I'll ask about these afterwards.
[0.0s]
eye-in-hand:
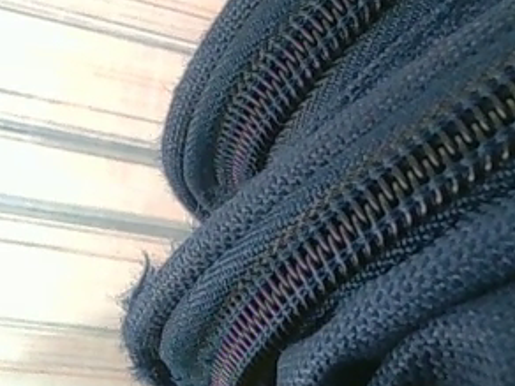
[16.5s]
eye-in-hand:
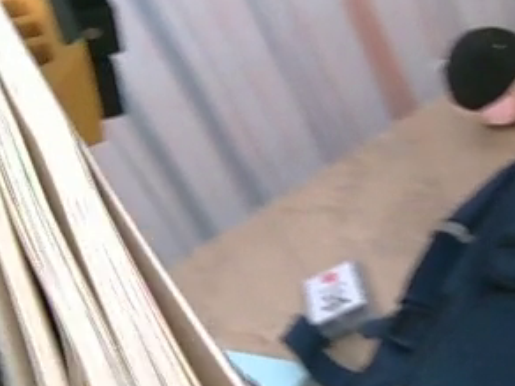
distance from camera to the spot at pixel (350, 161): 0.804 metres
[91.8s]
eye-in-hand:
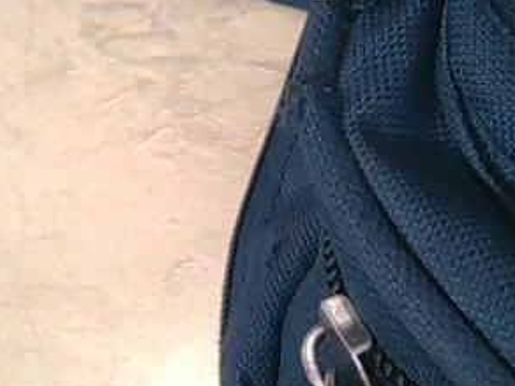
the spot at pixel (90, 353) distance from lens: 0.228 metres
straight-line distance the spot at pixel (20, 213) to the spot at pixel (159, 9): 0.085 metres
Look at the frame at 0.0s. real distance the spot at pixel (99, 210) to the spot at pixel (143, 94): 0.122 metres
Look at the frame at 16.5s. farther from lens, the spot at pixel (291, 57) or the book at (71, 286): The spot at pixel (291, 57)
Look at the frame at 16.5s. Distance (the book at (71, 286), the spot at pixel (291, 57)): 0.790 metres
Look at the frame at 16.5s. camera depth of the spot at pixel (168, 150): 0.834 metres
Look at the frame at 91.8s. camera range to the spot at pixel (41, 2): 0.263 metres
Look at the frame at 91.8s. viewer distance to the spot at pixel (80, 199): 0.240 metres
